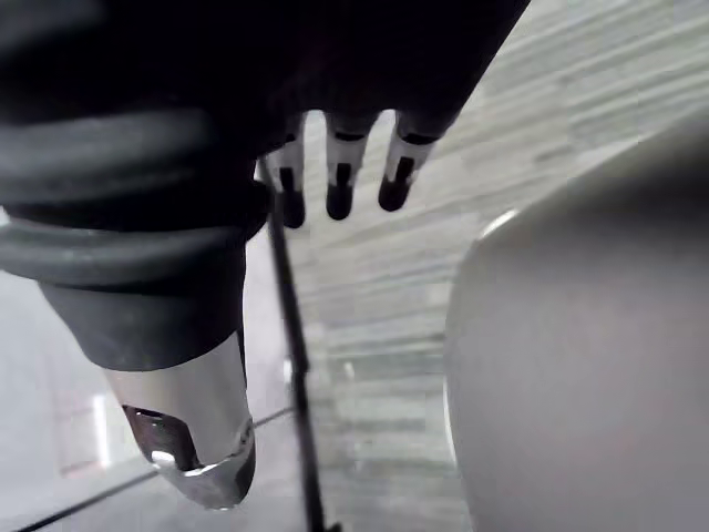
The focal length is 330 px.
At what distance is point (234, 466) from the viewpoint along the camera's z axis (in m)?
0.087

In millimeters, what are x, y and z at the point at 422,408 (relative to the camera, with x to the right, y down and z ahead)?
(134, 224, 578)

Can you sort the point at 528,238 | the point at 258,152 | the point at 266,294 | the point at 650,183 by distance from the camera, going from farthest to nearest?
the point at 266,294
the point at 528,238
the point at 650,183
the point at 258,152

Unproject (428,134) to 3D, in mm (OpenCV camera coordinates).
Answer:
(25, -43, 99)

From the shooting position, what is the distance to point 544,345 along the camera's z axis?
0.334 feet

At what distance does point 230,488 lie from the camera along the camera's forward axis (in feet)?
0.295

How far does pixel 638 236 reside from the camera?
0.337 feet

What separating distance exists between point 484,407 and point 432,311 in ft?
1.488

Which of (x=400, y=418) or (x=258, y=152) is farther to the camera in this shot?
(x=400, y=418)

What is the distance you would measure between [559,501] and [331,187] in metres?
0.138

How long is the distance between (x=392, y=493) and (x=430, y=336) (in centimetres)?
29.1

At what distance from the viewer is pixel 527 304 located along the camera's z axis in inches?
4.47

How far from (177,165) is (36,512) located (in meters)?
0.427

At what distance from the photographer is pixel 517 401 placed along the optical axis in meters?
0.110

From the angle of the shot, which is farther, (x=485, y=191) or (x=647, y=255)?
(x=485, y=191)

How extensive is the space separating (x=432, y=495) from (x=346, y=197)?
0.591 meters

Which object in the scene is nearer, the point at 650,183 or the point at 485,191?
the point at 650,183

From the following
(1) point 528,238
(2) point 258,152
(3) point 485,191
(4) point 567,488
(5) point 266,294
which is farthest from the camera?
(5) point 266,294

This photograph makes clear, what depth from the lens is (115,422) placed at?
0.371 m

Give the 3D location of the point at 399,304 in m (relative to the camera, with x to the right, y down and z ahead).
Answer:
(0.099, 0.046, 0.608)

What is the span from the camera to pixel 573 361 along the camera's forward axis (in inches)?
3.73

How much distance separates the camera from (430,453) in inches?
22.34

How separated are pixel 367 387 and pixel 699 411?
1.870 feet
